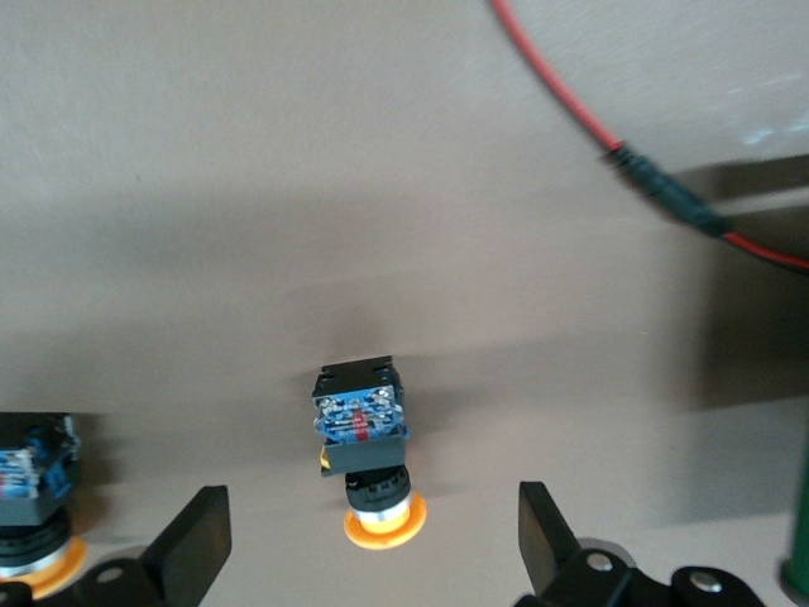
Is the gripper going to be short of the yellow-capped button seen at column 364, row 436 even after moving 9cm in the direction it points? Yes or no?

no

